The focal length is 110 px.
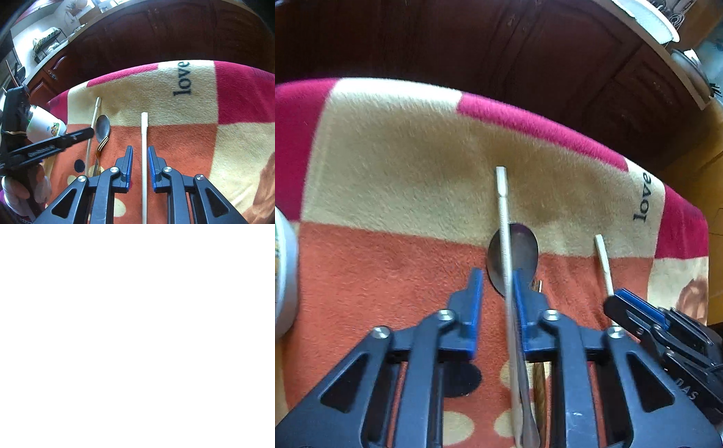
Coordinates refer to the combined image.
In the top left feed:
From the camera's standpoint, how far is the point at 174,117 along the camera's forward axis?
136mm

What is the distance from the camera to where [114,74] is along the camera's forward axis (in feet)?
0.59

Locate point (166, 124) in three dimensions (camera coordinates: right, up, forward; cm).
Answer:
(3.9, -0.3, 14.0)

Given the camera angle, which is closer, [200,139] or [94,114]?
[200,139]

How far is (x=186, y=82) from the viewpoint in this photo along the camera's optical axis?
126 millimetres

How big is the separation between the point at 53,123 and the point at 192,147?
0.31m

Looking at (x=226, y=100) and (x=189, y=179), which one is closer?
(x=189, y=179)

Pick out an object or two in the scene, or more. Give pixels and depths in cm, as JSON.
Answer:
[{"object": "fork", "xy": [101, 148], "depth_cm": 17.1}]

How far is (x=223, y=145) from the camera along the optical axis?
0.10 meters

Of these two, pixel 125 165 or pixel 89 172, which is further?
pixel 89 172

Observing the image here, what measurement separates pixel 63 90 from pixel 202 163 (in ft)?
3.42

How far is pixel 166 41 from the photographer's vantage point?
1.900 ft

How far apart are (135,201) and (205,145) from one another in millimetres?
115

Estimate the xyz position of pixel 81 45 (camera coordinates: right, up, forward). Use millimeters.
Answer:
(-532, 717, 697)

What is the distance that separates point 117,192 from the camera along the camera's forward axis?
0.07 meters

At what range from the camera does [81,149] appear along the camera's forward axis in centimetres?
19.2

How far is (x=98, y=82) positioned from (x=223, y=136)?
234mm

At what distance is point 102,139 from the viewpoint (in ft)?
0.59
